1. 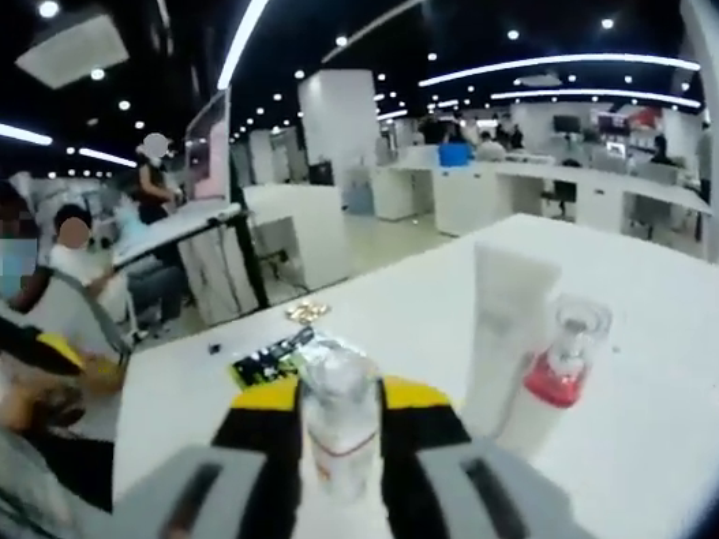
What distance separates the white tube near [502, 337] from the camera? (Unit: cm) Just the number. 15.7
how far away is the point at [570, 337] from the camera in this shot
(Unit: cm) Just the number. 11.5
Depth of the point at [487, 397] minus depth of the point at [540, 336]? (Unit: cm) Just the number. 3.9
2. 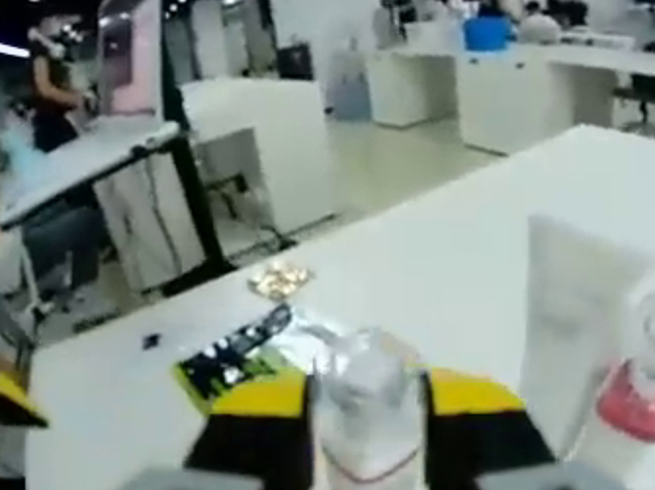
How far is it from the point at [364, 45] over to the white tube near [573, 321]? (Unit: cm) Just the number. 439.9
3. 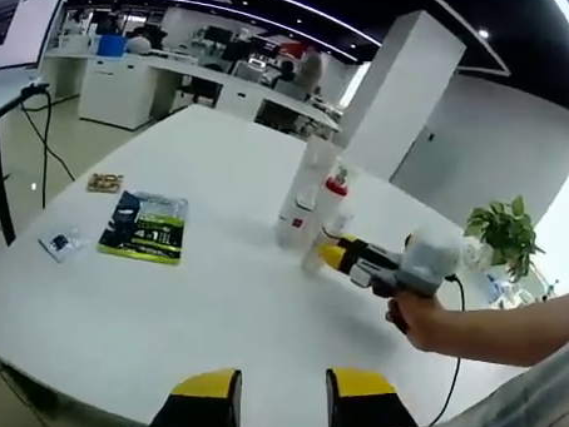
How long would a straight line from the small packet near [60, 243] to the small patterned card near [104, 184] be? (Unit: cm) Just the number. 16.0
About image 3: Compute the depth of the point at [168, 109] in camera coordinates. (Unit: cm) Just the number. 295.7
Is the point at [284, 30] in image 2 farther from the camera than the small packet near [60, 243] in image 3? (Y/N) Y
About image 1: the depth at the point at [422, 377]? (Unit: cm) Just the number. 31.0
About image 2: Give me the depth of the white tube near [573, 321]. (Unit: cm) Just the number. 14.6
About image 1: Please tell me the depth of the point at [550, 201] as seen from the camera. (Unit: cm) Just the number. 264.4
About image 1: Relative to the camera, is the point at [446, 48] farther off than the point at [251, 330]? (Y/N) Y
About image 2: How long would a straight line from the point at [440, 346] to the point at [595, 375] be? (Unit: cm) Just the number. 20.6
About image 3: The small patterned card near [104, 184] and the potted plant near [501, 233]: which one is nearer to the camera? small patterned card
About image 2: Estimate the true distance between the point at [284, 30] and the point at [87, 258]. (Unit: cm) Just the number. 367.1
